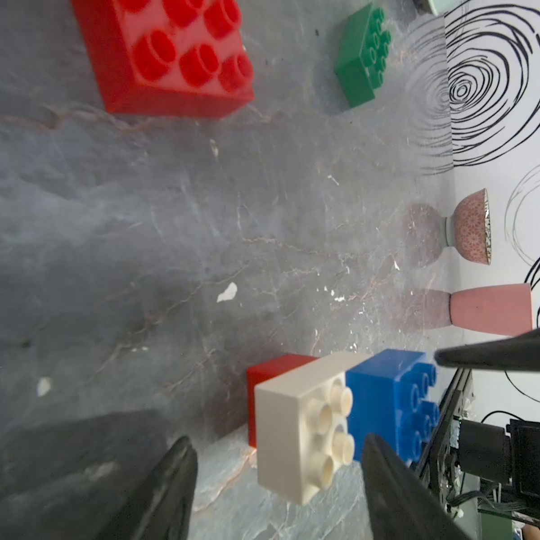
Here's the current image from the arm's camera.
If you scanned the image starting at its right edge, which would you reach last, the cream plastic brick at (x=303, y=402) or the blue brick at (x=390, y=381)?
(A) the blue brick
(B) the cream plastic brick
(B) the cream plastic brick
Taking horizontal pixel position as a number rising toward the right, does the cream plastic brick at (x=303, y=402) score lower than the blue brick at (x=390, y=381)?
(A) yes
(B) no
(A) yes
